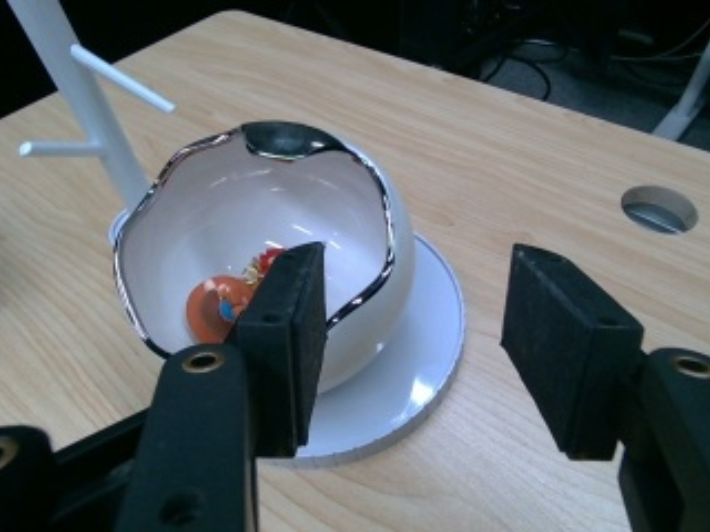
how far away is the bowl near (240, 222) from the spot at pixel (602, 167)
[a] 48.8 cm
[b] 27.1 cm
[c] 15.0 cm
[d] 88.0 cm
[b] 27.1 cm
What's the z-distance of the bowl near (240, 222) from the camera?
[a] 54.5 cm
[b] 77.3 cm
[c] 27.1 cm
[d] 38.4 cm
[c] 27.1 cm
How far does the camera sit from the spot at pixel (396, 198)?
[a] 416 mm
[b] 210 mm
[b] 210 mm
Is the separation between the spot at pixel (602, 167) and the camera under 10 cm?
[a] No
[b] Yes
[a] No
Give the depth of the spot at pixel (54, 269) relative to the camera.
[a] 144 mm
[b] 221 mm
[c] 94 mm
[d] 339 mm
[d] 339 mm
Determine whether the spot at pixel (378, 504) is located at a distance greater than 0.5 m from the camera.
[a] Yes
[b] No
[b] No
